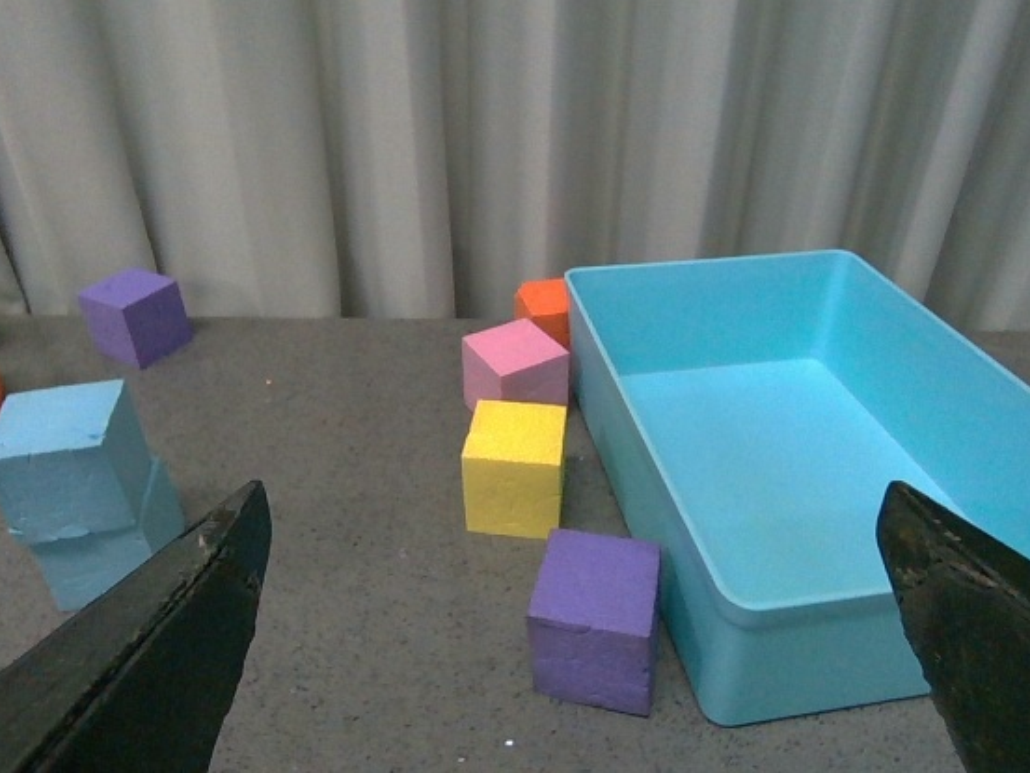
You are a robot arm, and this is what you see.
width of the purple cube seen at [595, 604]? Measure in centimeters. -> Width-wise, the purple cube seen at [595, 604] comes in at 6.1 centimeters.
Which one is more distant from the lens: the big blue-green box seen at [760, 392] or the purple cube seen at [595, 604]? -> Of the pair the big blue-green box seen at [760, 392] and the purple cube seen at [595, 604], the one farther out is the big blue-green box.
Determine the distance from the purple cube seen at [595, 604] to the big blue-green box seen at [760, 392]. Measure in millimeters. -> The purple cube seen at [595, 604] and the big blue-green box seen at [760, 392] are 314 millimeters apart.
